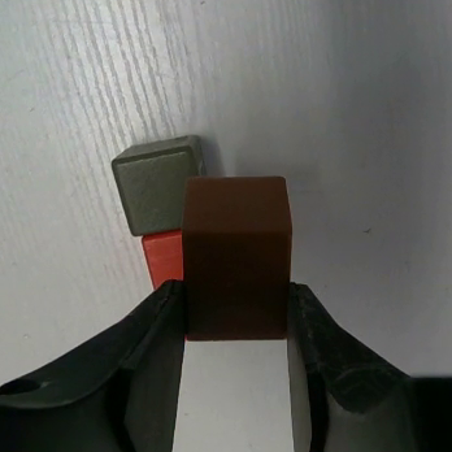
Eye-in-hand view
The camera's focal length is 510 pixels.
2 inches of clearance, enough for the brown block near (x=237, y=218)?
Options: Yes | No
Yes
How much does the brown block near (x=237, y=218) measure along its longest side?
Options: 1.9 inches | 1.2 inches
1.9 inches
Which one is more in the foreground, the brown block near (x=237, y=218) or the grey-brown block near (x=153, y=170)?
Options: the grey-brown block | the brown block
the brown block
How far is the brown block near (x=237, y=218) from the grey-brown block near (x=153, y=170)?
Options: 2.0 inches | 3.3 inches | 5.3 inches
2.0 inches
